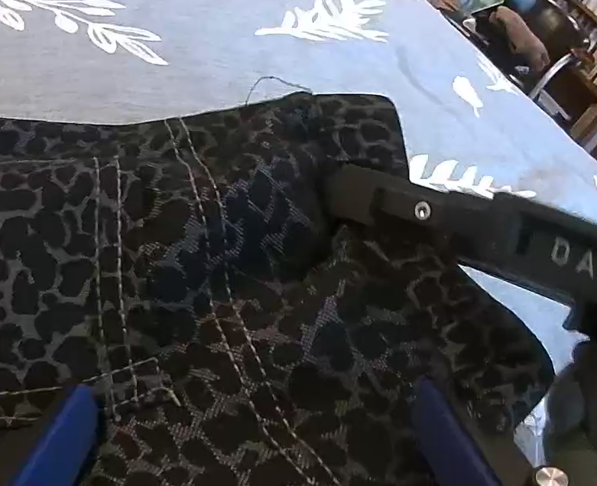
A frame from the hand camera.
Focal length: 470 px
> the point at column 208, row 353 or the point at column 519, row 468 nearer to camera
point at column 519, row 468
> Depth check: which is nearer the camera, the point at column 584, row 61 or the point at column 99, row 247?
point at column 99, row 247
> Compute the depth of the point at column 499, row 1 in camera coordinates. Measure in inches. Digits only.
63.0
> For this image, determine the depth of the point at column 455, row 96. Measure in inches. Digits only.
20.4
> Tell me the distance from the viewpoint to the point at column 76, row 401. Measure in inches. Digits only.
3.8
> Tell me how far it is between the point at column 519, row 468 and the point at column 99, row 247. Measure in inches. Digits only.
5.1
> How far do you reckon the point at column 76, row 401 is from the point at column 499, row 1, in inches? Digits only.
79.2
